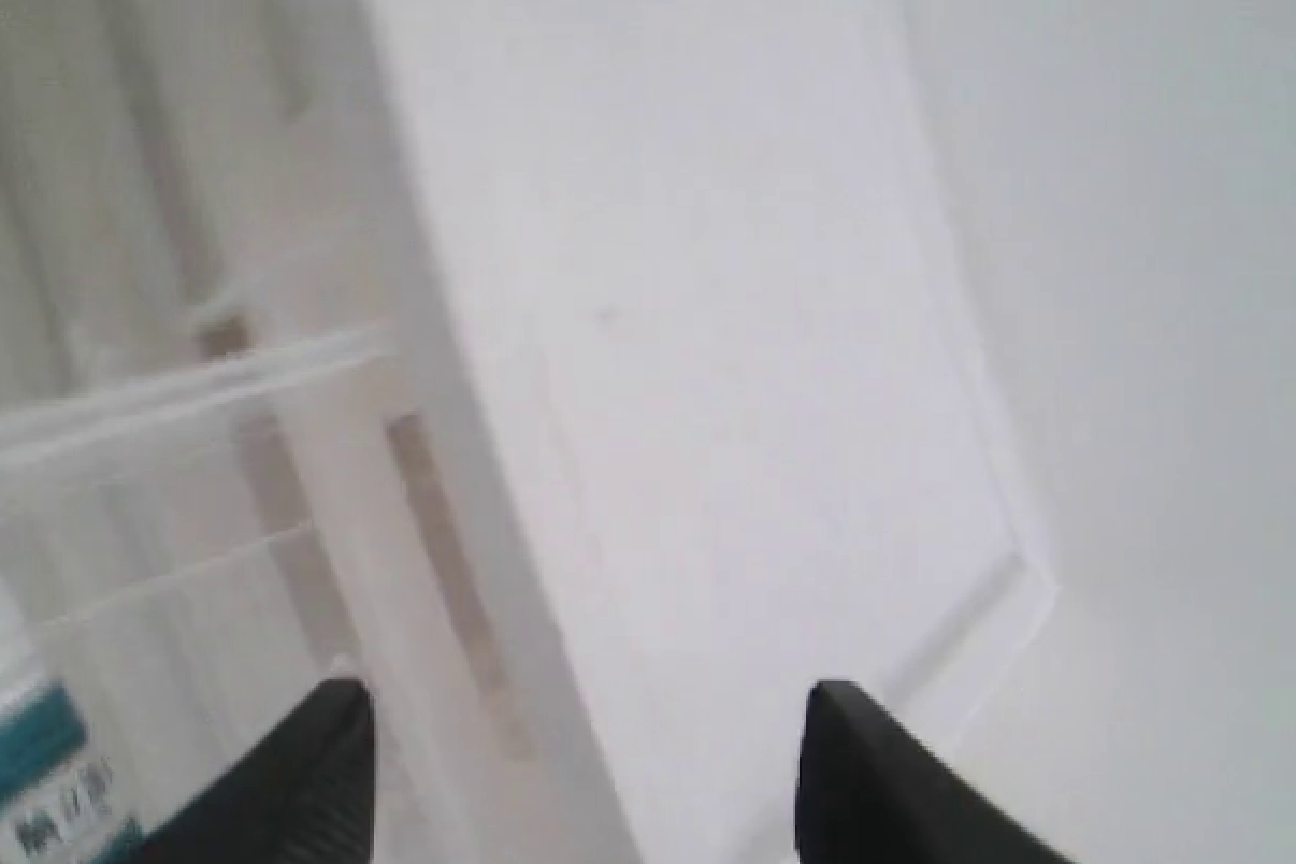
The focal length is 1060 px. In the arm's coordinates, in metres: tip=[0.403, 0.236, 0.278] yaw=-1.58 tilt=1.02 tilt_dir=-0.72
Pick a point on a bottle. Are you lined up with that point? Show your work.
Bottle: at (5, 800)
Spot straight below the gripper: (122, 783)
Offset right in the image ~ -0.022 m
Offset up in the image ~ -0.004 m
Image right, in the arm's axes = (cos(yaw), sin(yaw)) = (cos(-1.58), sin(-1.58)) = (-0.009, -1.000)
Image up, in the arm's axes = (-sin(yaw), cos(yaw)) = (1.000, -0.009)
Move = offset right * image right + offset up * image up = -0.022 * (-0.009, -1.000) + (-0.004) * (1.000, -0.009) = (-0.004, 0.022) m
New position = tip + move = (0.403, 0.236) + (-0.004, 0.022) = (0.399, 0.258) m
Distance to move = sqrt((-0.004)**2 + 0.022**2) = 0.022 m
Lined up (within 0.02 m)? 0.022 >= 0.02, so no
